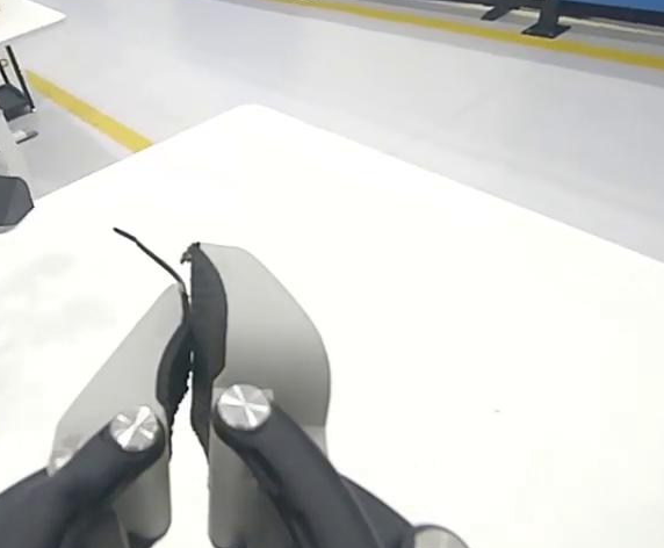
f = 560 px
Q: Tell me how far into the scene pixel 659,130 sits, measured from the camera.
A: 74.5 inches
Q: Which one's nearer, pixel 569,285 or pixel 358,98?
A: pixel 569,285
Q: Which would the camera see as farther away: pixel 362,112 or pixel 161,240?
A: pixel 362,112
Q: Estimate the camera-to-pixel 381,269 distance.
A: 20.8 inches
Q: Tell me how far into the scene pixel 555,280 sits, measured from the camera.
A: 20.4 inches
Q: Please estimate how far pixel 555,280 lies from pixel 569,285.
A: 0.4 inches
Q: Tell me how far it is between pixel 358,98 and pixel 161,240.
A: 69.0 inches
